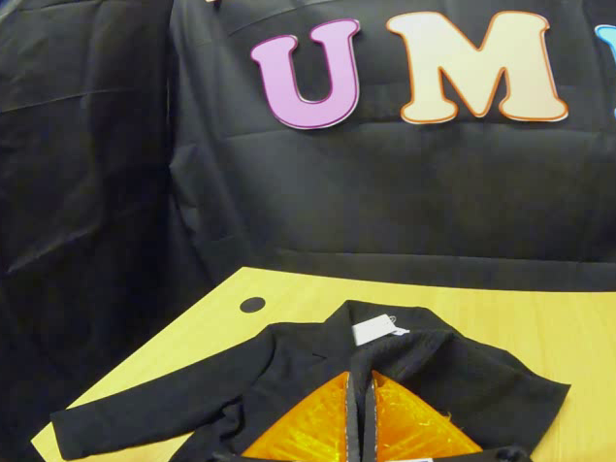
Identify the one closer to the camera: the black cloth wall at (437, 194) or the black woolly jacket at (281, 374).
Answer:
The black woolly jacket
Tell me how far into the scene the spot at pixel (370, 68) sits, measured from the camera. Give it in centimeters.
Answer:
64.4 cm
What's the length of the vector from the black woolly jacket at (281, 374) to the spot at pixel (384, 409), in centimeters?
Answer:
36.7 cm
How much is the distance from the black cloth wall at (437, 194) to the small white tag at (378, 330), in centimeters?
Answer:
39.0 cm
